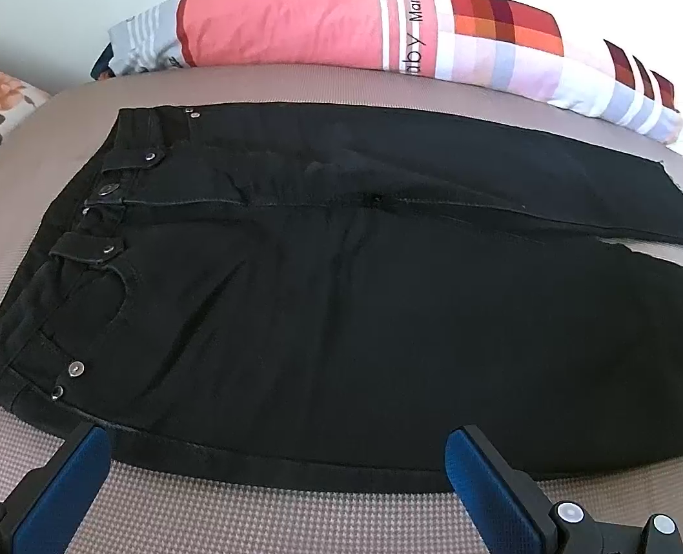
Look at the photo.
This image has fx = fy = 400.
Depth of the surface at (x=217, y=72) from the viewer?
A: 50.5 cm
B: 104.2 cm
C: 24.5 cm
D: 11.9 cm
A
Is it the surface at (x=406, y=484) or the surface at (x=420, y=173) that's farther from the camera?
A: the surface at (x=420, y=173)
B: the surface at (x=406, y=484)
A
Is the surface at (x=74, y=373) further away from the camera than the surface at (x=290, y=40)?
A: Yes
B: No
B
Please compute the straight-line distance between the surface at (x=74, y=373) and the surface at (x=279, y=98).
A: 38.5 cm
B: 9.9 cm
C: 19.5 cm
A
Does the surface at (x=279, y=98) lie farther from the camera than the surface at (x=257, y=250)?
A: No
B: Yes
B
